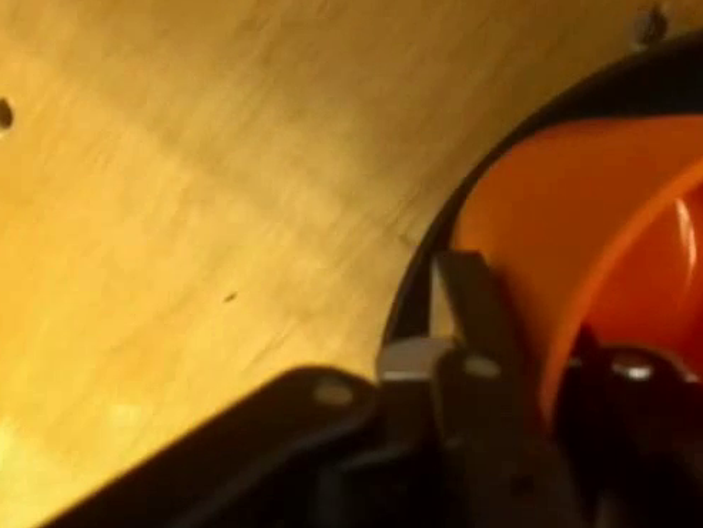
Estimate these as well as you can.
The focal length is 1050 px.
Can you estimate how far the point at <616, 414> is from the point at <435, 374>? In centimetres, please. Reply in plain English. Measured point to point, the point at <435, 374> and the point at <616, 414> are 2 centimeters apart.
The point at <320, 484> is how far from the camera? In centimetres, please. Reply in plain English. The distance between the lens and the point at <320, 484> is 12 centimeters.
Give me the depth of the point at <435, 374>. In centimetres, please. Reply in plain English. The distance from the camera to the point at <435, 374> is 13 centimeters.
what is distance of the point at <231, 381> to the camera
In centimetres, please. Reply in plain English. Relative to the camera, the point at <231, 381> sits at a depth of 31 centimeters.
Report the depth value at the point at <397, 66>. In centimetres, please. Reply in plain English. Relative to the camera, the point at <397, 66> sits at a depth of 27 centimeters.
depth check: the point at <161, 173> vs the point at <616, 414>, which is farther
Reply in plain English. For the point at <161, 173> versus the point at <616, 414>, the deeper object is the point at <161, 173>.
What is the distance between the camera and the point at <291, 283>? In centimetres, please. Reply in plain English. From the viewpoint of this photo, the point at <291, 283> is 30 centimeters away.
